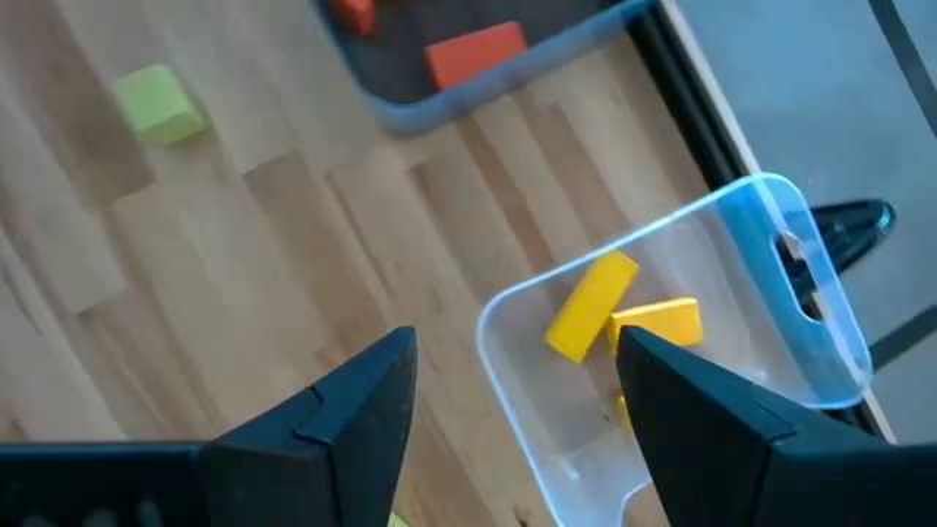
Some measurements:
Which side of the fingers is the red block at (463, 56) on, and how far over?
Probably 2.1 cm to the left.
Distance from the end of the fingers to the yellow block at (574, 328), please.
20.1 cm.
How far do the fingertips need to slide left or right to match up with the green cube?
19.1 cm to the left, approximately.
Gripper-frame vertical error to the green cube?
A correction of 4.5 cm up.
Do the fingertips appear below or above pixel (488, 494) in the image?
In the image, the fingertips are above pixel (488, 494).
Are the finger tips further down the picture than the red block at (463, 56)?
Yes.
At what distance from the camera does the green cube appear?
Around 26.3 cm.
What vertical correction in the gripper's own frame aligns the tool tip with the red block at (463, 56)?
Shift 7.4 cm up.
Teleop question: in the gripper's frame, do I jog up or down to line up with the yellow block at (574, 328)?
Shift down.
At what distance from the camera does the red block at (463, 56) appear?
It's roughly 30.3 cm from the lens.
